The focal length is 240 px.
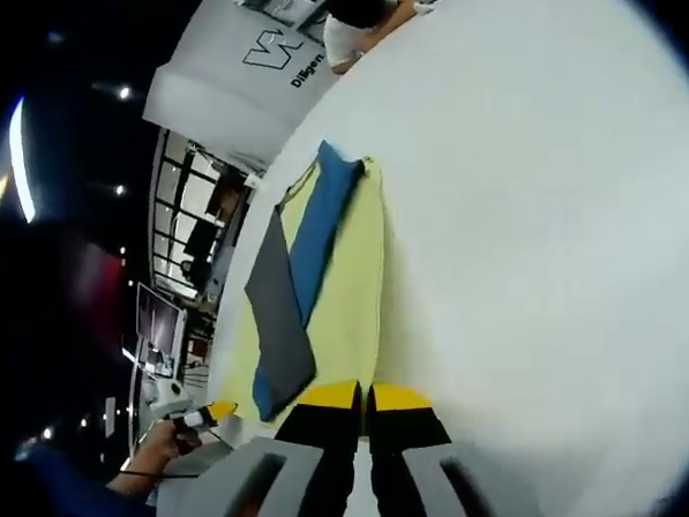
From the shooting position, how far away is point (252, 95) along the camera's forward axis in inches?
84.89

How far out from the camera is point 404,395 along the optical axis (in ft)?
0.297

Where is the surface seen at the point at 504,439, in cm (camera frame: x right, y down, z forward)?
(7.2, 8.1, 6.9)

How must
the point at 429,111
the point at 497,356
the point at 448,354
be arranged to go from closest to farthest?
1. the point at 497,356
2. the point at 448,354
3. the point at 429,111

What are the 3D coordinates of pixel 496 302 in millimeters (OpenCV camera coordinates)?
(77, 22, 105)

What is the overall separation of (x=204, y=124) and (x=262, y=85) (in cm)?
77.6

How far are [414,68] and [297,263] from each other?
1.215 feet

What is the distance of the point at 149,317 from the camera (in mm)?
782

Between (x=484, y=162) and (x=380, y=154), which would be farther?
(x=380, y=154)

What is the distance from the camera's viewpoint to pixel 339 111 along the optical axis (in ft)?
1.774

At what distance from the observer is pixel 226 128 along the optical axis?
88.41 inches

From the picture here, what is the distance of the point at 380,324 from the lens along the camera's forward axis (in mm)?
164

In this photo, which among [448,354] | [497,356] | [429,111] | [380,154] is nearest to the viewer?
[497,356]

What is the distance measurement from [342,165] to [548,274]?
0.893ft

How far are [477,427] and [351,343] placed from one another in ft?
0.347

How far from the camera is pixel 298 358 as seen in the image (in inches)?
8.60

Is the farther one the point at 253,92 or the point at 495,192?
the point at 253,92

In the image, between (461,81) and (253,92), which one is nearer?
(461,81)

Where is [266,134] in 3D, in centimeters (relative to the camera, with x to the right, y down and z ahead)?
(-88.8, -139.9, 239.3)

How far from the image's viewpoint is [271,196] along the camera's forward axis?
754mm

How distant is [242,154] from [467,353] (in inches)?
117.53

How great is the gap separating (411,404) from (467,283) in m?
0.075

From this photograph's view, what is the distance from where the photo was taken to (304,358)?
0.692 feet
